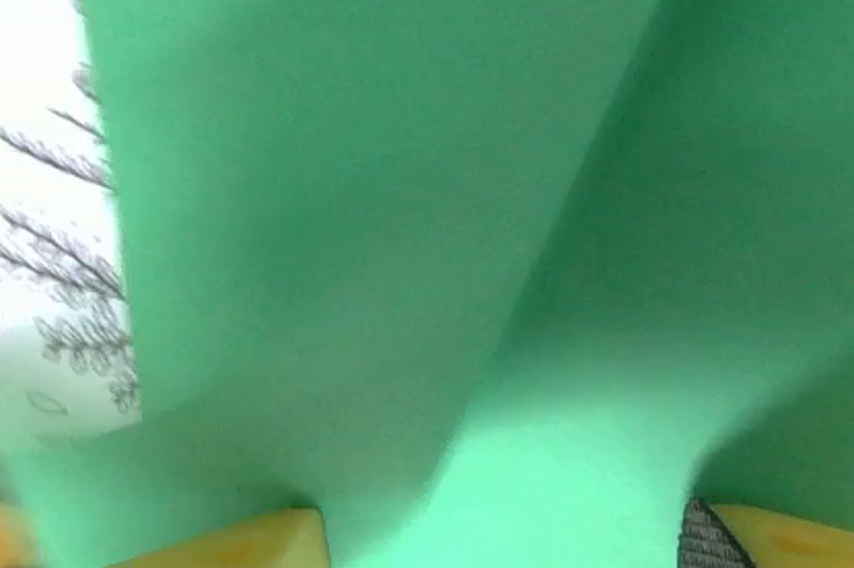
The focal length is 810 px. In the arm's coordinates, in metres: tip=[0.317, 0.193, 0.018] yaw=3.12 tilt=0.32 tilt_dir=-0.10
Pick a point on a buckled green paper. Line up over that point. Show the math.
Buckled green paper: at (455, 153)
Spot straight below the gripper: (529, 497)
Offset right in the image ≈ -0.008 m
Offset up in the image ≈ 0.045 m
Image right, in the arm's axes = (cos(yaw), sin(yaw)) = (cos(3.12), sin(3.12)) = (-1.000, 0.022)
Image up, in the arm's axes = (-sin(yaw), cos(yaw)) = (-0.022, -1.000)
Move = offset right × image right + offset up × image up = -0.008 × (-1.000, 0.022) + 0.045 × (-0.022, -1.000) = (0.007, -0.045) m
Goal = tip + move = (0.317, 0.193) + (0.007, -0.045) = (0.324, 0.148) m
Distance to move = √(0.007² + (-0.045)²) = 0.046 m
Lined up before moving (within 0.02 m)? 0.046 ≥ 0.02, so no
